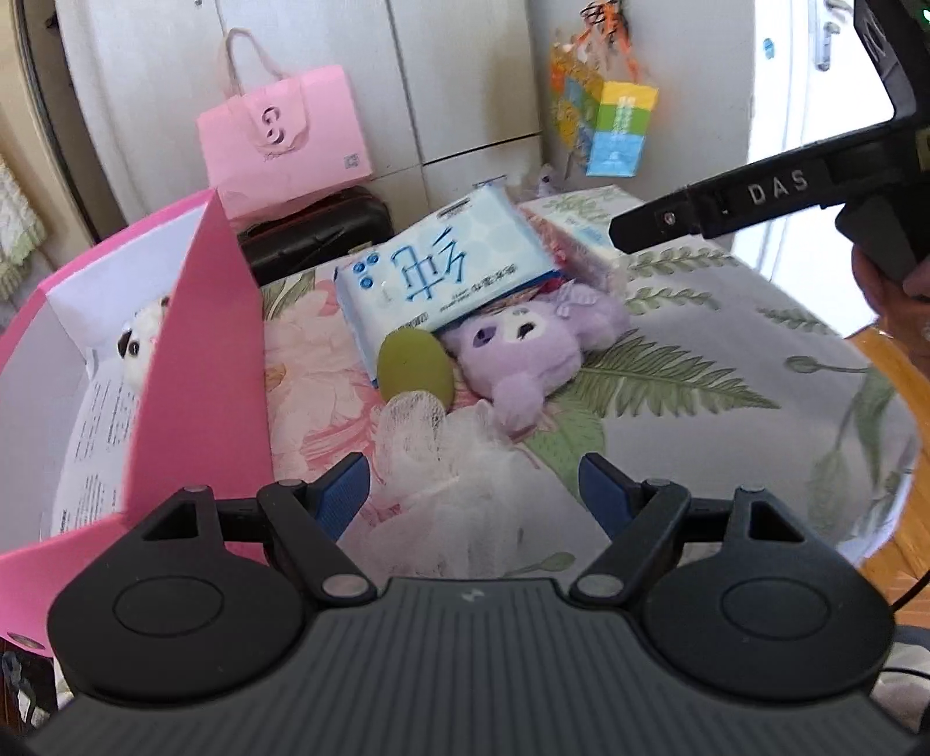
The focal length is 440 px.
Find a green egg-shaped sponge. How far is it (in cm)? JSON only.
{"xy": [414, 364], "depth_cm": 21.5}
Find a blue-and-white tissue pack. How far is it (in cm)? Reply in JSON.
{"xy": [442, 268], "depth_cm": 24.5}
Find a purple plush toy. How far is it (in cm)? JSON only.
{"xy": [523, 355], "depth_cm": 20.2}
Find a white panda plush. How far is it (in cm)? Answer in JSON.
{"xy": [143, 341], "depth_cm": 21.0}
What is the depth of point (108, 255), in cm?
25.5
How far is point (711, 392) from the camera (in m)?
0.216
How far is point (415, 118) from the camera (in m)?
0.890
